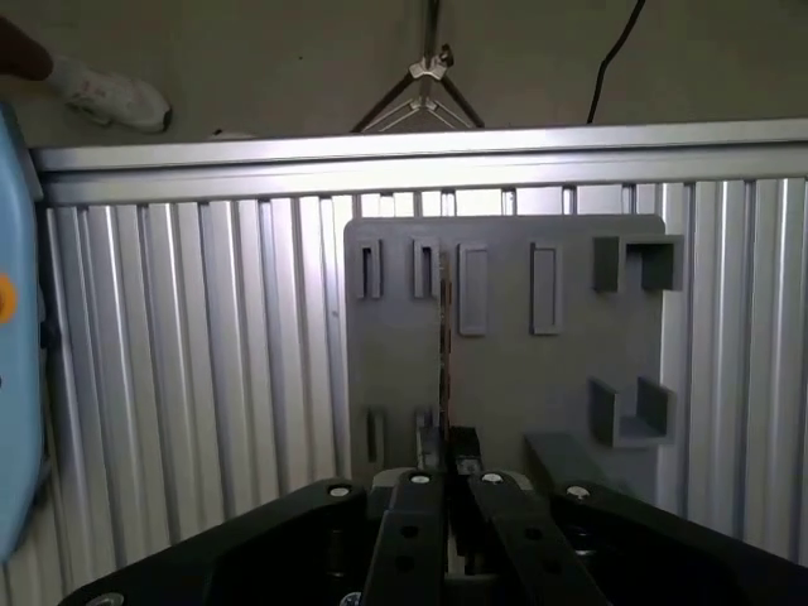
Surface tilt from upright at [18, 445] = 87°
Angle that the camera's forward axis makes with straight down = 5°
